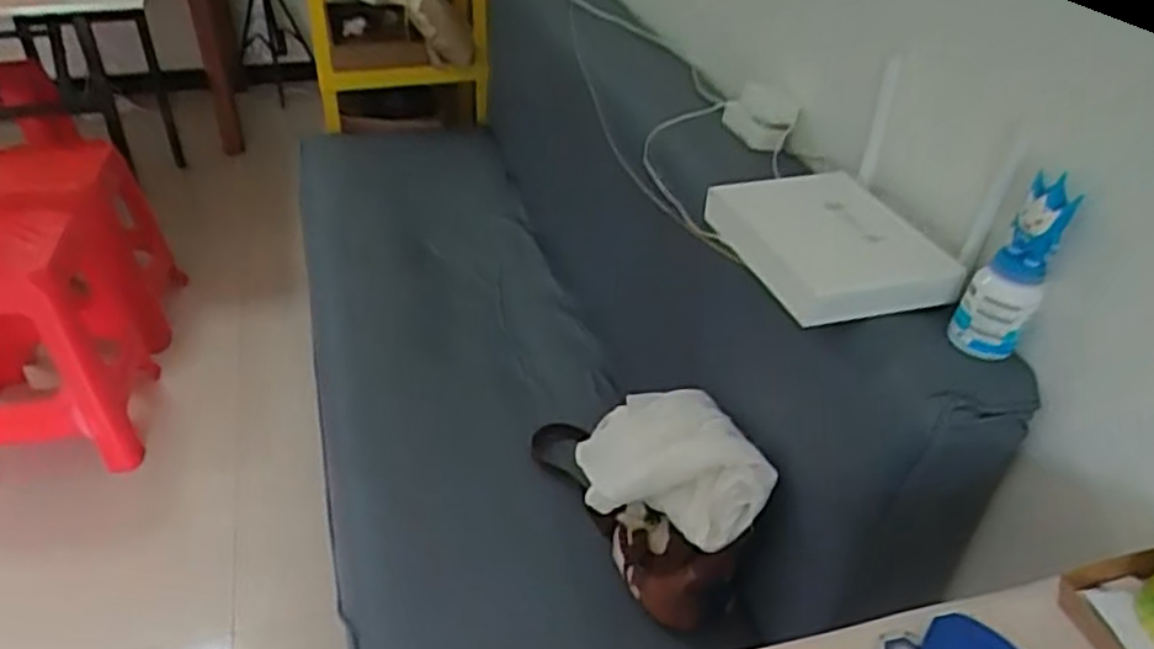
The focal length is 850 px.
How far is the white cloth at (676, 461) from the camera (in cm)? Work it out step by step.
Endpoints: (606, 413), (734, 541)
Actual size ≈ 22.4 cm
Size in the image = √((734 − 606)² + (541 − 413)²) = 181 px
Depth = focal length × actual size / size in the image = 850 × 22.4 / 181 = 105.2 cm
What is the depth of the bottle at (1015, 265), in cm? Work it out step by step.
Endpoints: (1067, 174), (970, 357)
Actual size ≈ 19.4 cm
Size in the image = √((1067 − 970)² + (357 − 174)²) = 207 px
Depth = focal length × actual size / size in the image = 850 × 19.4 / 207 = 79.7 cm
